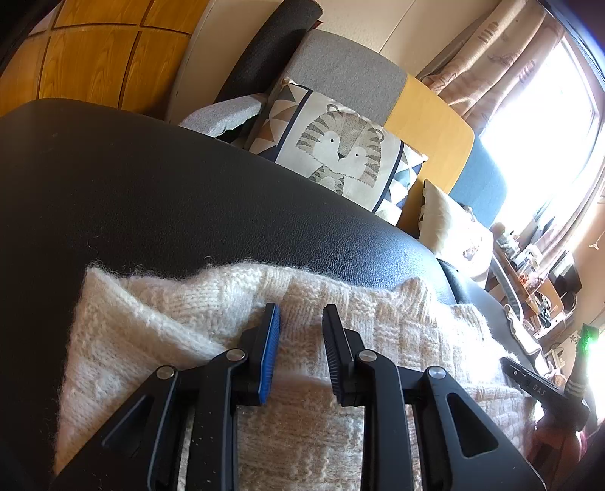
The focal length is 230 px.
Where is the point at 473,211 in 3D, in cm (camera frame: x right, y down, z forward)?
(77.4, -18.0, 80.1)

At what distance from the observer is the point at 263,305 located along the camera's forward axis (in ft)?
0.396

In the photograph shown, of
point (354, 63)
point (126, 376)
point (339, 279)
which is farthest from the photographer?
point (354, 63)

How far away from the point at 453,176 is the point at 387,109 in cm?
37.0

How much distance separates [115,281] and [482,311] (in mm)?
448

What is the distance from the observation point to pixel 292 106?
54.9cm

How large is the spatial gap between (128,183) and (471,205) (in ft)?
3.630

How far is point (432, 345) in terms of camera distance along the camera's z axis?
0.140m

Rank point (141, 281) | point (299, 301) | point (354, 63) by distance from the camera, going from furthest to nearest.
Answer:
point (354, 63)
point (299, 301)
point (141, 281)

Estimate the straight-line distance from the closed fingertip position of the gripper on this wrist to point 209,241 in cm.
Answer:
7.1

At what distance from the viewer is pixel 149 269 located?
0.354ft

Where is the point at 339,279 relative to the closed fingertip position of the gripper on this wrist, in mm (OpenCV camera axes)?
(32, -14, 44)

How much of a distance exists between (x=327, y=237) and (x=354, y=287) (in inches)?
2.60

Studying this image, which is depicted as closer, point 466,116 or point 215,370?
point 215,370

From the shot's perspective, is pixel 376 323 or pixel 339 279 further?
pixel 339 279

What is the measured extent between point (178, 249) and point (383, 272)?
17.6 centimetres

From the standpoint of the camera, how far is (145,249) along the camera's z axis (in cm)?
11.4

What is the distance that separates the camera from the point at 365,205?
25.31 inches

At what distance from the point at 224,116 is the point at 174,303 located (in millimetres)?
394

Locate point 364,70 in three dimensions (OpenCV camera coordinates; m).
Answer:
(0.218, -0.601, 0.568)

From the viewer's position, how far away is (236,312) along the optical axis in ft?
0.360

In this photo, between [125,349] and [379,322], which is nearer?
[125,349]

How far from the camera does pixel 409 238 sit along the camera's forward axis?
302 millimetres

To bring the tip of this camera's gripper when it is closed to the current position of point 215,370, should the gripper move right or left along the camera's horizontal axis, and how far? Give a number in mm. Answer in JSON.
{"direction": "left", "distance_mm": 28}

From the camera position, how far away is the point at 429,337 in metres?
0.144

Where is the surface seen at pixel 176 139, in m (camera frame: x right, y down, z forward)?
(-0.136, -0.127, 0.212)

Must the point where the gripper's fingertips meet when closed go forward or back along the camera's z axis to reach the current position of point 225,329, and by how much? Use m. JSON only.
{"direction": "back", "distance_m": 0.028}
